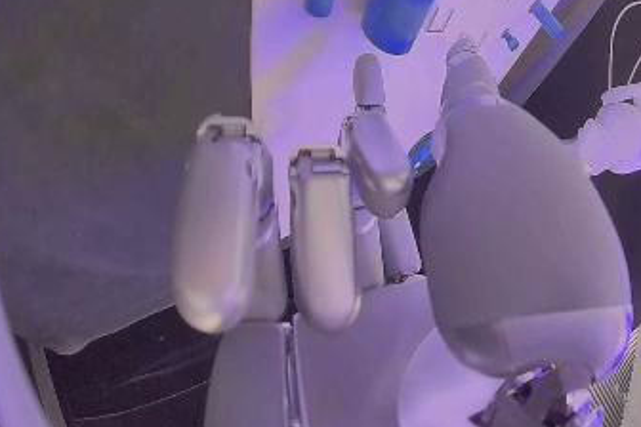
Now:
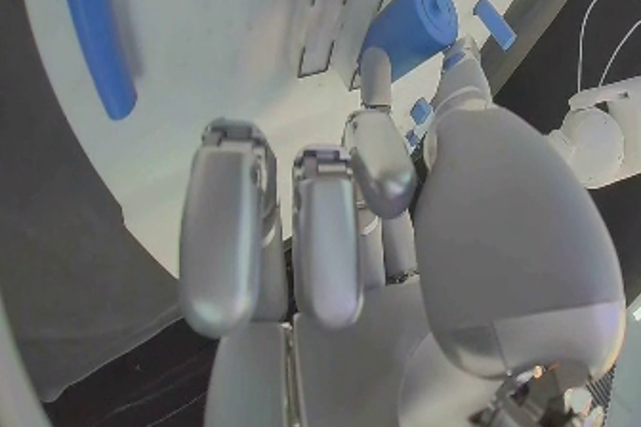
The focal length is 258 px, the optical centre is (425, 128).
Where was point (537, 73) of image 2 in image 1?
[566, 80]
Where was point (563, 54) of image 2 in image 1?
[591, 62]
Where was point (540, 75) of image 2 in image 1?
[570, 82]
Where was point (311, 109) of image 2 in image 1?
[414, 67]
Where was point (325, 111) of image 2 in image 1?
[421, 72]
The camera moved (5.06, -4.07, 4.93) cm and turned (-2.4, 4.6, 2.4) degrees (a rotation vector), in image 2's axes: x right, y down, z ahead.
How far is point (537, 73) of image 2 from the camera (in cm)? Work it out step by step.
Same point in image 1: (566, 80)
Lens distortion: too large to triangulate
Depth: about 72.0 cm
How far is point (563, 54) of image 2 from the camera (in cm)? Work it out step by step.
Same point in image 1: (591, 62)
Lens distortion: too large to triangulate
Depth: about 66.6 cm
